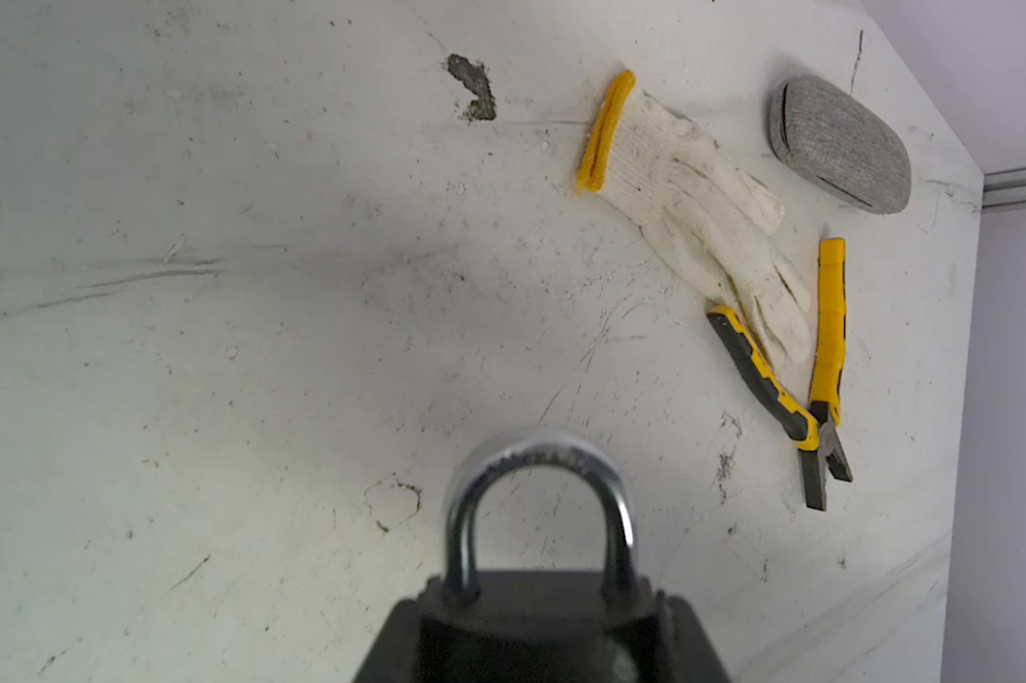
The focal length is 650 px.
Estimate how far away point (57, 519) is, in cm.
19.4
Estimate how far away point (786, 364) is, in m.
0.42
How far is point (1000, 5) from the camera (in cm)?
53.2
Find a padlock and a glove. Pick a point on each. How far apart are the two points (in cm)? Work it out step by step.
Padlock: pixel (537, 675), depth ~ 8.3 cm
Glove: pixel (706, 216), depth ~ 36.5 cm
Difference in the image plane ~ 11.8 cm
Depth difference = 36.5 - 8.3 = 28.2 cm
Distance = sqrt(difference in the image plane**2 + depth difference**2) = sqrt(11.8**2 + 28.2**2) = 30.6 cm
